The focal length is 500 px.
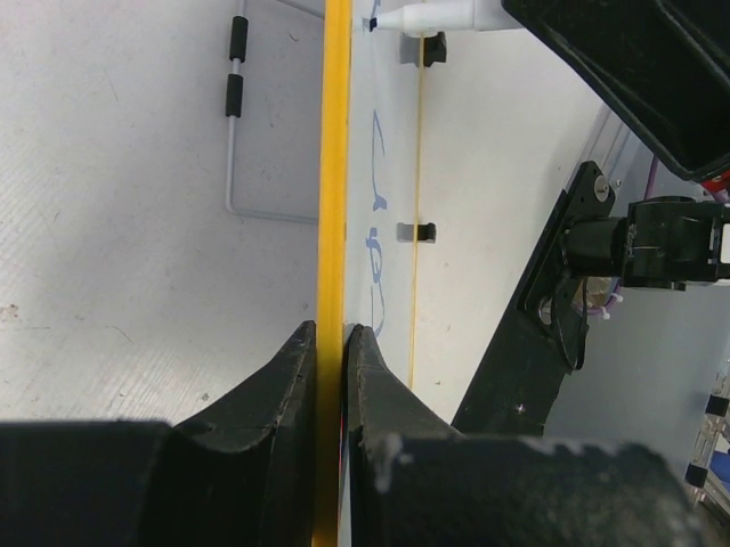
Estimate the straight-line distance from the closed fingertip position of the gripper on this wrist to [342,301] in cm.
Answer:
3.3

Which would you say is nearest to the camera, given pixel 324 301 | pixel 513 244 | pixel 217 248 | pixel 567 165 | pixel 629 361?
pixel 324 301

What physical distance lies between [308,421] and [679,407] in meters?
0.823

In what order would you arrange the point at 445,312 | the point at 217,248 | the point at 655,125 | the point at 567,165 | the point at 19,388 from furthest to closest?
1. the point at 567,165
2. the point at 445,312
3. the point at 217,248
4. the point at 19,388
5. the point at 655,125

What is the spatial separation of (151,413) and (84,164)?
0.154 meters

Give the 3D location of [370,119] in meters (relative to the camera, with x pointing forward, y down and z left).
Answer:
(0.155, -0.048, -0.002)

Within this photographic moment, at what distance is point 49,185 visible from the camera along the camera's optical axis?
0.873ft

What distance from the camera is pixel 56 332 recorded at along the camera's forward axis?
0.890 ft

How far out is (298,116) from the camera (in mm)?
353

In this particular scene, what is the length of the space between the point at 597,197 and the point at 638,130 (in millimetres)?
456

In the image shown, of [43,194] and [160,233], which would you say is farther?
[160,233]

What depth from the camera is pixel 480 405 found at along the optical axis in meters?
0.479

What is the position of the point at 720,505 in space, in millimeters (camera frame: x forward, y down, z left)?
(781, 367, -562)

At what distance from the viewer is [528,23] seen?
13.6cm

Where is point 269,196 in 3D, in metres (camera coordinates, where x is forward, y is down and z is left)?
(0.343, -0.054, 0.066)

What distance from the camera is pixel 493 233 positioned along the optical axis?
48.0 centimetres

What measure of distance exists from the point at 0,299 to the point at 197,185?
0.415 ft

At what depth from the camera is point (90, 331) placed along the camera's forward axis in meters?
0.281

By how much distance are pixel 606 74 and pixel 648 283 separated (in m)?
0.366

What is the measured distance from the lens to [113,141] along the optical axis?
284 mm

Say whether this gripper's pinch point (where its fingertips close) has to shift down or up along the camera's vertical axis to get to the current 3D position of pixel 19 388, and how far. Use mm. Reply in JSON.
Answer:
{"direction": "down", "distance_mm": 44}

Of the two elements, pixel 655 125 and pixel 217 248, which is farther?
pixel 217 248

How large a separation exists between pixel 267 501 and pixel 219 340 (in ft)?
0.941

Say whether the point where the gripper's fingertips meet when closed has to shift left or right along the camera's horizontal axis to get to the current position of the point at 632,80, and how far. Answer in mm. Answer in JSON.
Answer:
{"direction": "right", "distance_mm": 85}

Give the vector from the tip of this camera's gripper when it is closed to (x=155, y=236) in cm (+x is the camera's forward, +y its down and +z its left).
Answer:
(15.1, -4.2, 12.0)

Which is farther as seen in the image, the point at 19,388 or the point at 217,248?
the point at 217,248

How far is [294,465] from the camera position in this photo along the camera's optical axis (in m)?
0.076
